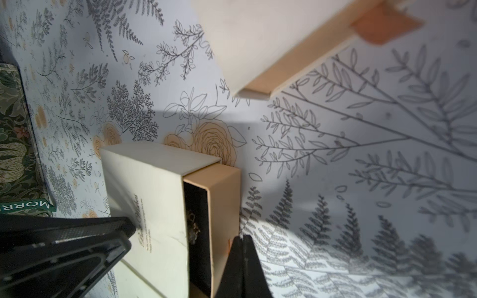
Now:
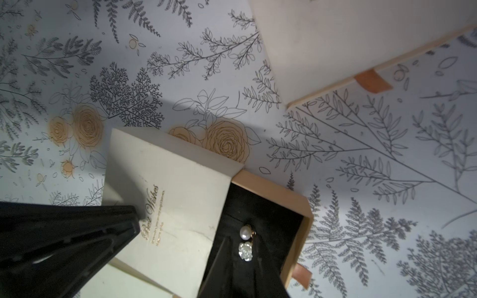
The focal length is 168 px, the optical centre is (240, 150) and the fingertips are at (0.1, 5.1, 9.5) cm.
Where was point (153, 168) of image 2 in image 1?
[129, 178]
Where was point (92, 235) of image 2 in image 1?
[79, 255]
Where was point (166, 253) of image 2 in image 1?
[157, 260]
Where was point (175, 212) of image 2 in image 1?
[154, 219]
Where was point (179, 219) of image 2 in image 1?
[159, 225]
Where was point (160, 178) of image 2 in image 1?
[136, 187]
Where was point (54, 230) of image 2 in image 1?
[40, 252]
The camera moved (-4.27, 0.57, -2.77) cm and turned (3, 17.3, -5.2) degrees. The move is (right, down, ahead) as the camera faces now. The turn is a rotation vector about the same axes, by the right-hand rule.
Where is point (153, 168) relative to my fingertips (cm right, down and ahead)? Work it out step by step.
Same point in image 1: (129, 178)
Lens distortion: small
Corrected for the turn = (129, 178) rotated by (-3, -17.3, 5.2) degrees = (29, 181)
Parallax in x = 29 - 153 = -124 px
Pixels from centre = 29 - 240 = -211 px
Depth = (focal length * move right - pixels from centre * move ahead) / parallax = (168 * (-4.27) - (-211) * (-2.77)) / (-124) = (-717.36 - 584.47) / (-124) = -1301.83 / (-124) = 10.5 cm
Right of the camera = (x - centre x) * depth / focal length = (153 - 240) * 10.5 / 168 = -5.4 cm
Down from the camera = (y - centre y) * depth / focal length = (168 - 150) * 10.5 / 168 = 1.1 cm
Offset = (right, down, depth) - fingertips = (-5.4, 1.1, 10.5) - (0.1, 5.1, 9.5) = (-5.5, -4.0, 1.0) cm
Would the fingertips close on that exact spot? no
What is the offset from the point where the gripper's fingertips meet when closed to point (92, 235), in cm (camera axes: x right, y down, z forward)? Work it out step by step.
Same point in image 1: (79, 255)
Lens distortion: small
Corrected for the turn = (79, 255) rotated by (-3, -17.3, 5.2) degrees = (-96, 301)
Parallax in x = -96 - 92 = -188 px
Pixels from centre = -96 - 240 = -336 px
Depth = (focal length * move right - pixels from centre * move ahead) / parallax = (168 * (-4.27) - (-336) * (-2.77)) / (-188) = (-717.36 - 930.72) / (-188) = -1648.08 / (-188) = 8.8 cm
Right of the camera ≈ -7.8 cm
Down from the camera ≈ 4.2 cm
Offset = (right, down, depth) - fingertips = (-7.8, 4.2, 8.8) - (0.1, 5.1, 9.5) = (-7.9, -0.9, -0.7) cm
Would the fingertips close on that exact spot? no
